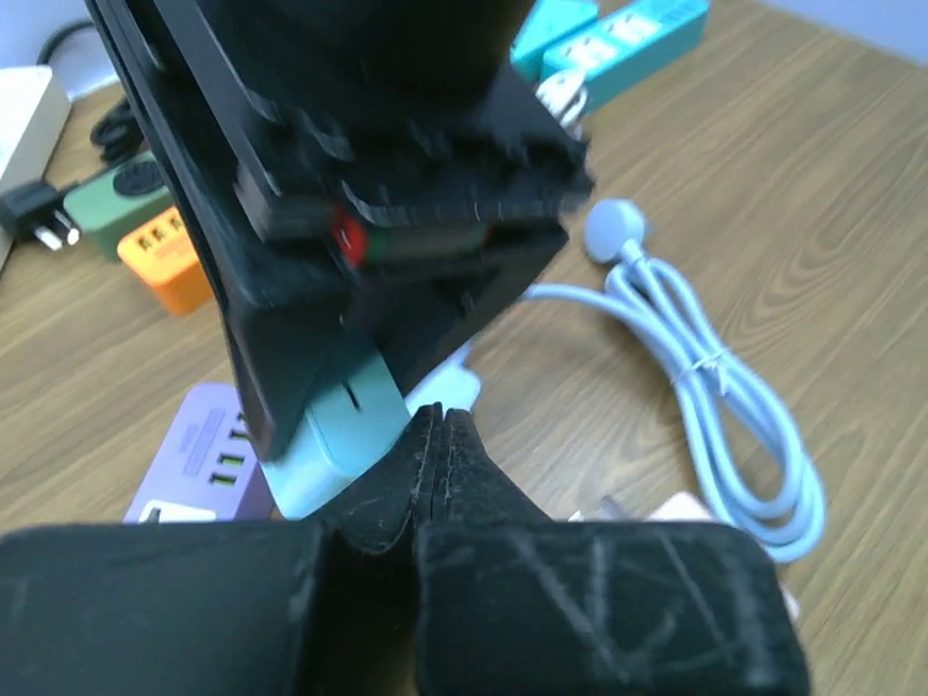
**Which way, closer to the camera or farther from it, must the white power strip seen at (36, 105) be carried to arrive at the purple power strip seen at (205, 477)?**
closer

**in the image, relative to the white power strip seen at (36, 105), is the purple power strip seen at (205, 477) left or right?**
right

**If someone slid the white power strip seen at (36, 105) over to the purple power strip seen at (205, 477), would it travel up or down in the frame?**
down

